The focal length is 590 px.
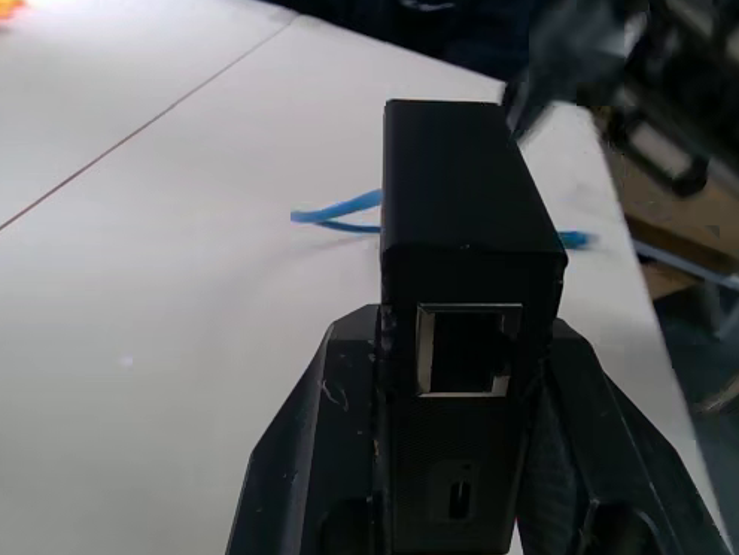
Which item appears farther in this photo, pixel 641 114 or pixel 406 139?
pixel 641 114

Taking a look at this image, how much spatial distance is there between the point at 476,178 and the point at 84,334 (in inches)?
8.45

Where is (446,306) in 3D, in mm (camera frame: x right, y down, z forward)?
(9, 4, 70)

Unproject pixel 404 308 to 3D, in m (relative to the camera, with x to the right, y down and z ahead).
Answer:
(0.004, 0.004, 0.070)

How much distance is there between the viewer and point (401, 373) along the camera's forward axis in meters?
0.073

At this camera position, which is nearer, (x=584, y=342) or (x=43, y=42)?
(x=584, y=342)

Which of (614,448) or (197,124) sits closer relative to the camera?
(614,448)

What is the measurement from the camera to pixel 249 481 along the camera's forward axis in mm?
64

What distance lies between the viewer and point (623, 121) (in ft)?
0.511

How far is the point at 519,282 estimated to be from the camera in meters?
0.069

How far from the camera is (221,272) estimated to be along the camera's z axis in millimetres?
298

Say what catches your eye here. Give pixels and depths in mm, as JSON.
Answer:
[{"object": "box", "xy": [464, 208], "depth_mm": 75}]

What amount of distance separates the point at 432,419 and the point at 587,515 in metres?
0.023

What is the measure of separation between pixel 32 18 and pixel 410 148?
507mm

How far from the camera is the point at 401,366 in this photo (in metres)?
0.073

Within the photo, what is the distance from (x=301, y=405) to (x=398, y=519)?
25mm

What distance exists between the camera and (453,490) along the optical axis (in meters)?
0.082

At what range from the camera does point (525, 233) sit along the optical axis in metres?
0.070
